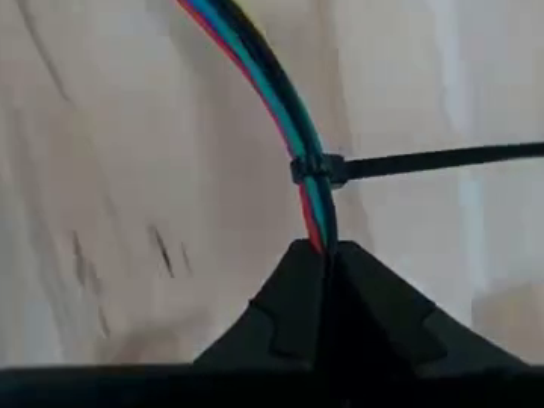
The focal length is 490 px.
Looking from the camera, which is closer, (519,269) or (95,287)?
(95,287)

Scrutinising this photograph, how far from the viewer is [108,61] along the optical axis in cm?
13.5

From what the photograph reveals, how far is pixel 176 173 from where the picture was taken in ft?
0.47

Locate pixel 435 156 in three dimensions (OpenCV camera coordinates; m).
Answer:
(0.058, -0.017, 0.169)

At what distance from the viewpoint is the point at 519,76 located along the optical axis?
0.580 ft

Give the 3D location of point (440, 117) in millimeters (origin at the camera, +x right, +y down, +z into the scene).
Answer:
(59, -30, 168)

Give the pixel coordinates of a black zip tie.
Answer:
(517, 154)

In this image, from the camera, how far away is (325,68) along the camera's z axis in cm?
15.4

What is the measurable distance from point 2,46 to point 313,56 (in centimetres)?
8.7

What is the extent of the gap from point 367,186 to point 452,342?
0.10m

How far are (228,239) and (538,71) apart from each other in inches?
5.19

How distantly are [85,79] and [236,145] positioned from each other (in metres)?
0.05

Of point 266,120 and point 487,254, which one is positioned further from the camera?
point 487,254

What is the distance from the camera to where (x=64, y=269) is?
0.451ft

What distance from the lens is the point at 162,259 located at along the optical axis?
0.476 ft

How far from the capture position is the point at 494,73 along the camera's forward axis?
173mm

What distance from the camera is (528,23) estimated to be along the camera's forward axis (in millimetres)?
175

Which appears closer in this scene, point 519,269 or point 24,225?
point 24,225
